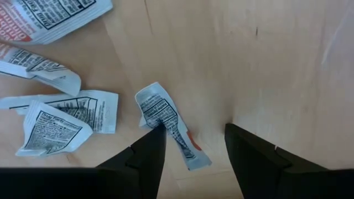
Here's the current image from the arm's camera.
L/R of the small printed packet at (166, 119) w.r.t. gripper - left
